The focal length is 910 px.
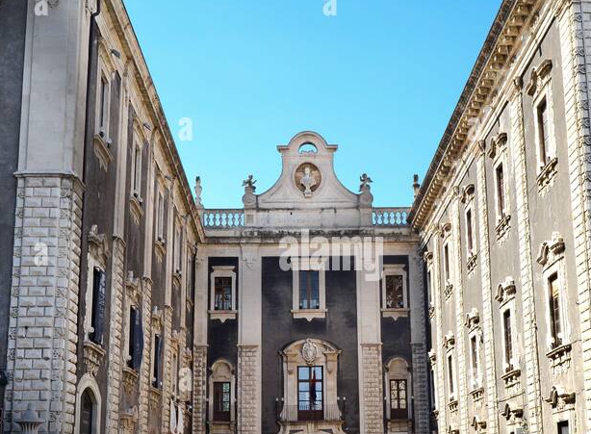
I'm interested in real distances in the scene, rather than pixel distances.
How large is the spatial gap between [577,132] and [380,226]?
21.9 metres

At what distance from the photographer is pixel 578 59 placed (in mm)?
22050

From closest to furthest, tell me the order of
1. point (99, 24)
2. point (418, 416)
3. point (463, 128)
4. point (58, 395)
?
point (58, 395), point (99, 24), point (463, 128), point (418, 416)

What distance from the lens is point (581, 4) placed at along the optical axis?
2237 cm

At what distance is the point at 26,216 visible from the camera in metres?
21.0

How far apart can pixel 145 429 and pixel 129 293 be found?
489cm

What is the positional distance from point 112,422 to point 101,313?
3155mm

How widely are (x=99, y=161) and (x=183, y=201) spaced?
15.5 metres

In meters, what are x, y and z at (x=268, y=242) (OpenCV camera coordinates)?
(-1.26, 1.24, 42.46)

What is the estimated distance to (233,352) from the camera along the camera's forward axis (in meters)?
41.5

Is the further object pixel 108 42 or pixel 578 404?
pixel 108 42

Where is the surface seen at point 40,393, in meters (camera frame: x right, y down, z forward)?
(-5.54, 3.85, 19.73)

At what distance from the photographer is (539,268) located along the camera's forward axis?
2468 cm

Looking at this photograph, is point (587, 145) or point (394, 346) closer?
point (587, 145)

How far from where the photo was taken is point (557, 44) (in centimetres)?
2346

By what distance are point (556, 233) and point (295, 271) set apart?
67.2 ft

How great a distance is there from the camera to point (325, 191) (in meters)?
43.6

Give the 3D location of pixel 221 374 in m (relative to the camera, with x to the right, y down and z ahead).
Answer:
(-3.37, 7.25, 41.30)

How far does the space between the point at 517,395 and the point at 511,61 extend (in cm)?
1020

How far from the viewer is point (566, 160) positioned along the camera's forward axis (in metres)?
22.4

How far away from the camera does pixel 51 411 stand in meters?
19.7

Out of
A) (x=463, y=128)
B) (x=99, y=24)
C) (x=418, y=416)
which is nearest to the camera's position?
(x=99, y=24)

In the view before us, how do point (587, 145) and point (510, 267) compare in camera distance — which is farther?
point (510, 267)
